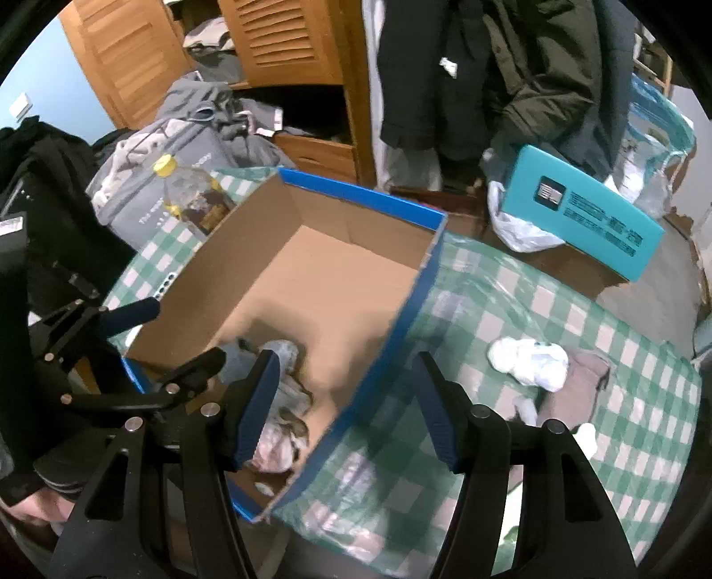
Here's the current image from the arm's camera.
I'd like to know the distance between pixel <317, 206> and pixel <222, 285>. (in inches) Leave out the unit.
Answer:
6.3
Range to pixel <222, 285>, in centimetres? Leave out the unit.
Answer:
32.8
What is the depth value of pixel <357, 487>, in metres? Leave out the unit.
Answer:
0.221
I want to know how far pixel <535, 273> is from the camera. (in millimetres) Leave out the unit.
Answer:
296
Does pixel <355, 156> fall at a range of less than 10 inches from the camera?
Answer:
no
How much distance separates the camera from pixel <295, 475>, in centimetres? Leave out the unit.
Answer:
15.1
